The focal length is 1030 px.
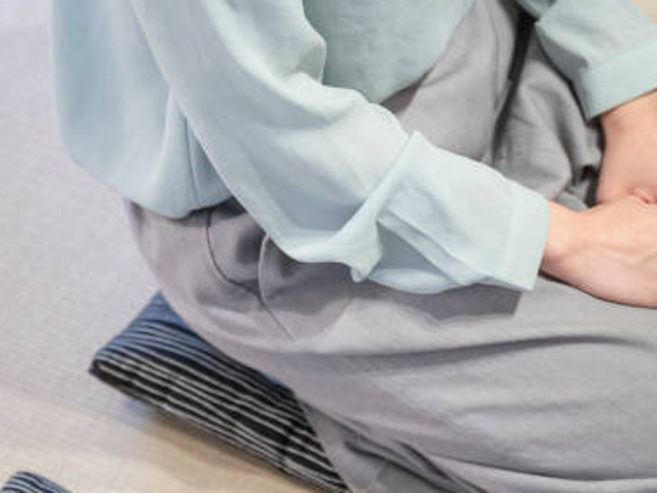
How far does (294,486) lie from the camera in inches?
45.3

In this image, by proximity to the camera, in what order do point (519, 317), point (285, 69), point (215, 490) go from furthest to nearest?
point (215, 490)
point (519, 317)
point (285, 69)

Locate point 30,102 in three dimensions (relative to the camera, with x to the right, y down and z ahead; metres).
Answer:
(-0.44, -0.22, 1.54)

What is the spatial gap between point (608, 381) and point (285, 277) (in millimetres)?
293

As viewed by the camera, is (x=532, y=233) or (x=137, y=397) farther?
(x=137, y=397)

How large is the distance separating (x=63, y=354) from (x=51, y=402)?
0.07 m

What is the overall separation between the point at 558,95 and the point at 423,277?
30cm

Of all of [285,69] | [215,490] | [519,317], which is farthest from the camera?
[215,490]

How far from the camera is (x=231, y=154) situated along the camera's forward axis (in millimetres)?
774

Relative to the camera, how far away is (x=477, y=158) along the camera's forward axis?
1005 mm

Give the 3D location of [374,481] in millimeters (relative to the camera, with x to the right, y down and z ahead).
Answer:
(48, 241, 1050)

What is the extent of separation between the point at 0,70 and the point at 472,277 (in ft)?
3.31

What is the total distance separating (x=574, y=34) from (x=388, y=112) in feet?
0.93

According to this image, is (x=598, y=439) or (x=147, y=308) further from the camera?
(x=147, y=308)

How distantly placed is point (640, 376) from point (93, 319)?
2.38 ft

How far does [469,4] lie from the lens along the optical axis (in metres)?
0.88

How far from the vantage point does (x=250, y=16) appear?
2.29 feet

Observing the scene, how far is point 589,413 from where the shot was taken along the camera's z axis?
34.9 inches

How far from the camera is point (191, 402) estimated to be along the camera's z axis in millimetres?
1151

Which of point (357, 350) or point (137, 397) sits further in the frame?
point (137, 397)

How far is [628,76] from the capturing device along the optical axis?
39.4 inches

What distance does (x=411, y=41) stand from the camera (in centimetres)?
84

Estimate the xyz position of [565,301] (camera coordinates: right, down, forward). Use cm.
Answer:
(21, 5, 89)
